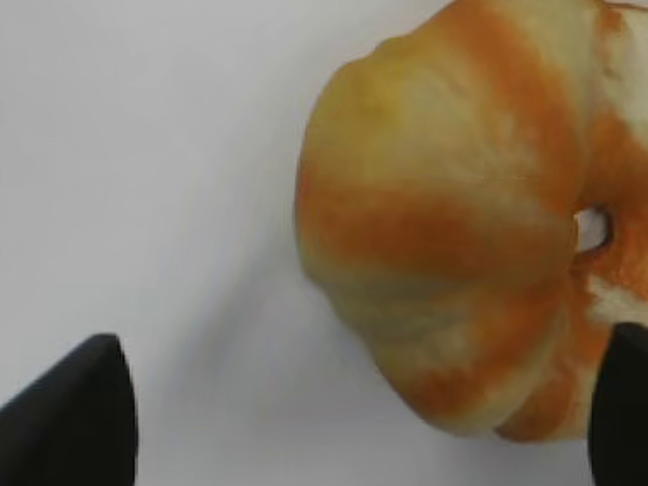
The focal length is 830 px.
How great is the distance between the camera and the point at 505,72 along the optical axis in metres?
0.134

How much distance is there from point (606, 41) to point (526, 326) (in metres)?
0.051

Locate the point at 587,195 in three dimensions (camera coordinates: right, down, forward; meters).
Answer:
(0.048, -0.009, 0.149)

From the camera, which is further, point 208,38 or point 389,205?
point 208,38

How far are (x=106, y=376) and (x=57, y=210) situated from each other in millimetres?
94

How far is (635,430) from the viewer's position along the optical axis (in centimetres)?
10.4

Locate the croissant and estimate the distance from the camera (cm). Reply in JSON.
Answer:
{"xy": [512, 205], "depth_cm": 13.0}

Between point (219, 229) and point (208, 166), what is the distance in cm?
1.4

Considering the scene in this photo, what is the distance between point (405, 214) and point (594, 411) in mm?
41

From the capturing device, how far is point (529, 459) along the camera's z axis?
0.634 feet

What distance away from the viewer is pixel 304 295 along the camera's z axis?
0.190 metres

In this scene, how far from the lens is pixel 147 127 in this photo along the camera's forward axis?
0.187m

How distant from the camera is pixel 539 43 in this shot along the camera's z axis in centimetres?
13.7

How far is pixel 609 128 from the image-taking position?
142 mm

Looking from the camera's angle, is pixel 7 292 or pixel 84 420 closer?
pixel 84 420

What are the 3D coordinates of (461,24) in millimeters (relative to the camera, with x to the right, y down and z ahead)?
(24, -38, 142)

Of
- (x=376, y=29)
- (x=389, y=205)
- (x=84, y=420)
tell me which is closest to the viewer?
(x=84, y=420)

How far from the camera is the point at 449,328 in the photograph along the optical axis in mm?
140
